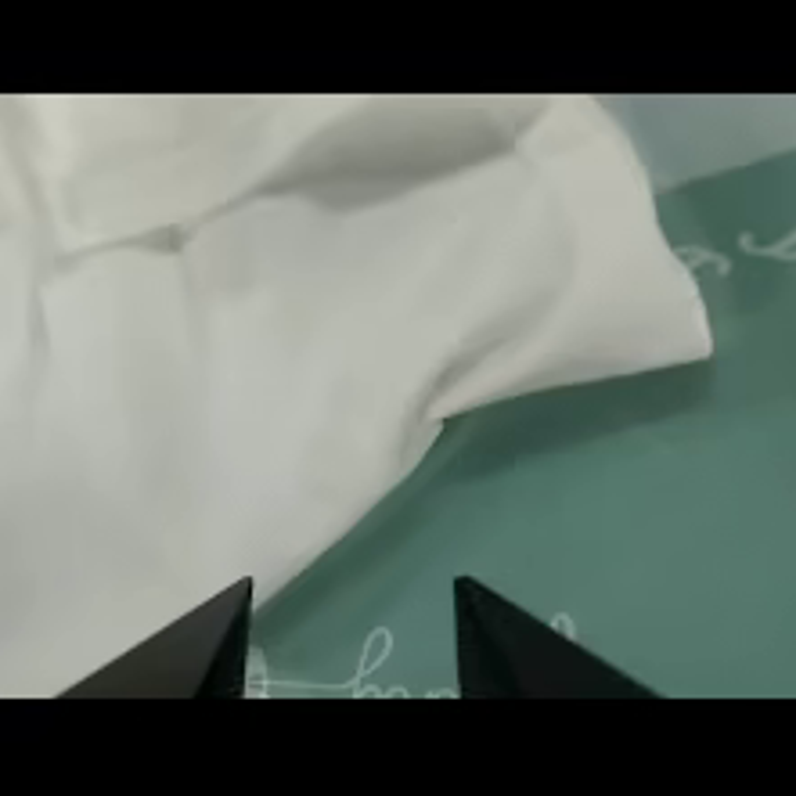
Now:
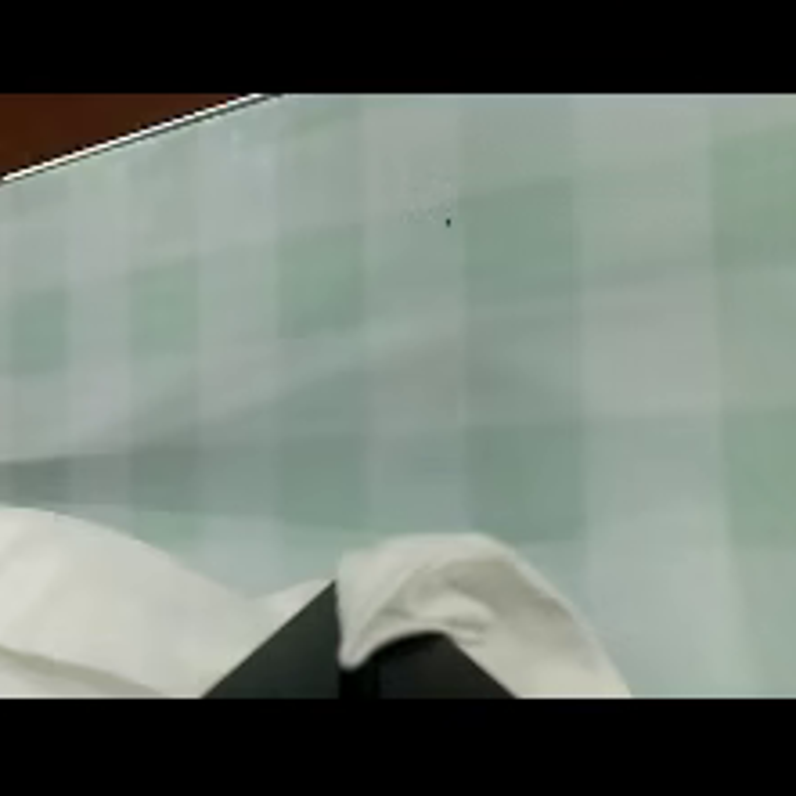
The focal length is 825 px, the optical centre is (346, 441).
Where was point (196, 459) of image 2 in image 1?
out of view
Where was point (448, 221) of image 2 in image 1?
out of view
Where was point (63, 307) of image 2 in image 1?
out of view
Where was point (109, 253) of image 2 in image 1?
out of view
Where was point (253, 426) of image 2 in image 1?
out of view
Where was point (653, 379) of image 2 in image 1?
out of view
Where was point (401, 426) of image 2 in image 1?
out of view
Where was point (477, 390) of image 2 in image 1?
out of view
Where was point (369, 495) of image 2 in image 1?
out of view
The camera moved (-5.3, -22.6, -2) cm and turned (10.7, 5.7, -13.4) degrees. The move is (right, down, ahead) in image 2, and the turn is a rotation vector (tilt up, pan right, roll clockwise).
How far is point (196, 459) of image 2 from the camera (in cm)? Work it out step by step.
In image 1: out of view, so can't triangulate
Depth by eye ≈ 34.5 cm
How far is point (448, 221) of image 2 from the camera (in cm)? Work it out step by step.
In image 1: out of view, so can't triangulate
Depth by eye ≈ 29.2 cm
